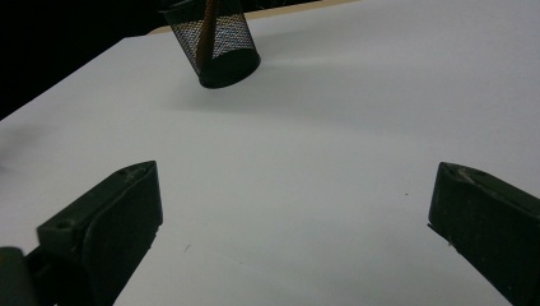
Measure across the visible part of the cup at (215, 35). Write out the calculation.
Actual size ~ 7.6 cm
Endpoints: (182, 47), (247, 25)
Apparent size = sqrt((247 - 182)**2 + (47 - 25)**2) = 69 px
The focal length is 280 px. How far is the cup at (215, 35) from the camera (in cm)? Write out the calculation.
Distance from the camera = focal length * actual size / apparent size = 280 * 7.6 / 69 = 30.8 cm
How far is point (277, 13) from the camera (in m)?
0.507
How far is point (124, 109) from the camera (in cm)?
37.0
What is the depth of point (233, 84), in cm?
32.2
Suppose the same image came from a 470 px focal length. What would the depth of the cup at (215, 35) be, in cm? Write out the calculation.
Distance from the camera = focal length * actual size / apparent size = 470 * 7.6 / 69 = 51.8 cm
